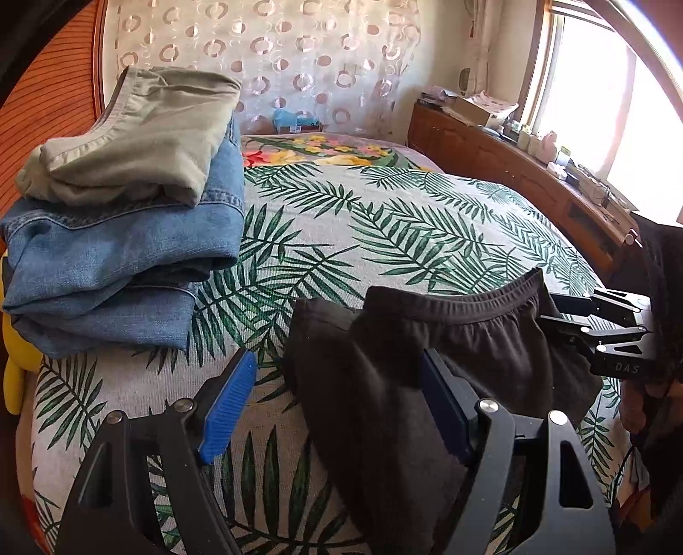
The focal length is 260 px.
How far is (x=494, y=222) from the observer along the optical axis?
29.5cm

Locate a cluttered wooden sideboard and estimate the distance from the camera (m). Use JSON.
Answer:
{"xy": [491, 158], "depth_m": 1.275}

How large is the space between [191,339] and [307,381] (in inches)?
2.96

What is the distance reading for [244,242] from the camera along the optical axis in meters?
0.201

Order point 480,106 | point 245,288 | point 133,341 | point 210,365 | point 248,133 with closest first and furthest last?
point 133,341
point 210,365
point 245,288
point 480,106
point 248,133

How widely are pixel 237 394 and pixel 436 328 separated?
0.107m

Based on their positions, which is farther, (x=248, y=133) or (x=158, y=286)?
(x=248, y=133)

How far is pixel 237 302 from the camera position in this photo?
0.164 metres

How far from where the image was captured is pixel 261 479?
97mm

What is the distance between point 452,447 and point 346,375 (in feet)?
0.216

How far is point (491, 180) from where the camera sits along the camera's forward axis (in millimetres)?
1322

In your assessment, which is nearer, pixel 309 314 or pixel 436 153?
pixel 309 314

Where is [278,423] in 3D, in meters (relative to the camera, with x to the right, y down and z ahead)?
(-0.028, 0.068, 0.118)

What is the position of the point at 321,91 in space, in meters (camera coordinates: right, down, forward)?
(-0.100, -1.420, 1.536)

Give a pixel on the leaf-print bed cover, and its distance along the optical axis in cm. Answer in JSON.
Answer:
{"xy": [342, 222], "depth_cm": 23.7}

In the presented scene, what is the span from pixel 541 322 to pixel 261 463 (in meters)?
0.214

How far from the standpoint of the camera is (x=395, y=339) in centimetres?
13.3

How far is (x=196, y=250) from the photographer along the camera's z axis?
0.116 metres

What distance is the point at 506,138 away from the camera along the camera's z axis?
51.34 inches
